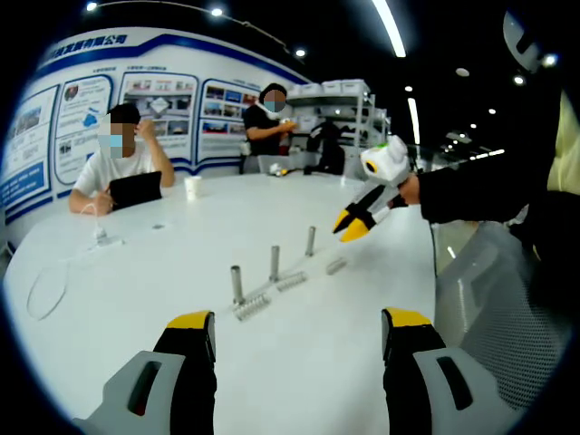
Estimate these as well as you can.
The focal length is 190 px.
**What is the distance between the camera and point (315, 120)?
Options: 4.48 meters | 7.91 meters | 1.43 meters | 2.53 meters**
2.53 meters

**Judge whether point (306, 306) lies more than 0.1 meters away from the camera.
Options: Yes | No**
Yes

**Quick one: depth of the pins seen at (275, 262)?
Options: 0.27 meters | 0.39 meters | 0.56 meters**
0.27 meters

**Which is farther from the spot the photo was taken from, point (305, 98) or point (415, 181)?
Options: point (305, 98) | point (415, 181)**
point (305, 98)

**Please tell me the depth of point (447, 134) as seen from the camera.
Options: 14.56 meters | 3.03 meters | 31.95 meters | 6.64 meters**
3.03 meters

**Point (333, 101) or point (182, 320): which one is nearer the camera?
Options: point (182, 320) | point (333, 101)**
point (182, 320)

